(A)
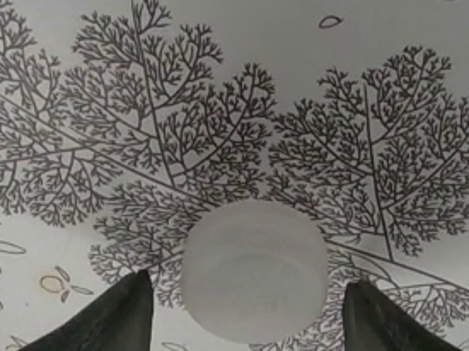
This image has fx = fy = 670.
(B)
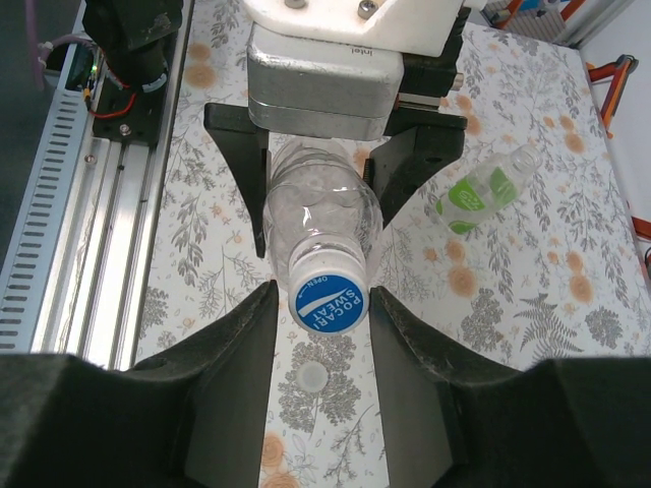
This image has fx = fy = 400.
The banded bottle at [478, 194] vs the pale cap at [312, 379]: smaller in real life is the pale cap.
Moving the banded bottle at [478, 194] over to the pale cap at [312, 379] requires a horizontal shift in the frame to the left.
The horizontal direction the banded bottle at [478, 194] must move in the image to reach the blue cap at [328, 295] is left.
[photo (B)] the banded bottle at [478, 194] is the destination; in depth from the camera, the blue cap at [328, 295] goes farther
